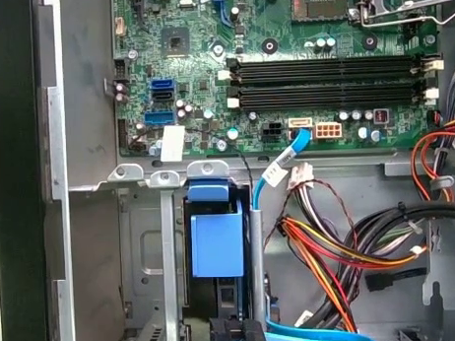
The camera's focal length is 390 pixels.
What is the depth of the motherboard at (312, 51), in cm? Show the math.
Real size: about 24.3 cm
Opposite edges: (114, 51), (436, 51)
Size in pixels = 436 - 114 = 322 px
Distance = focal length * real size / size in pixels = 390 * 24.3 / 322 = 29.4 cm
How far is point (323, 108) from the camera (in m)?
0.292
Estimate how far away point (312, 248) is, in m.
0.244
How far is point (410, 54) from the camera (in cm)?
28.3
